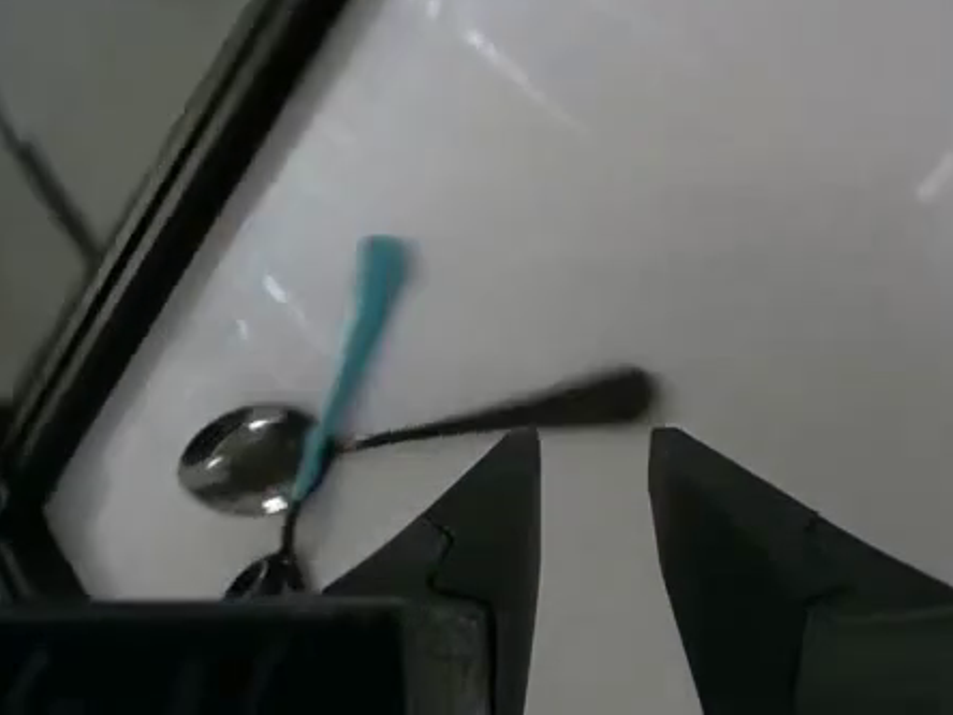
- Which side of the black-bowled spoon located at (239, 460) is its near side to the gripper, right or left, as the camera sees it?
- Right.
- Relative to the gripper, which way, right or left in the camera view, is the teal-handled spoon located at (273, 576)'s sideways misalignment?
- Left.
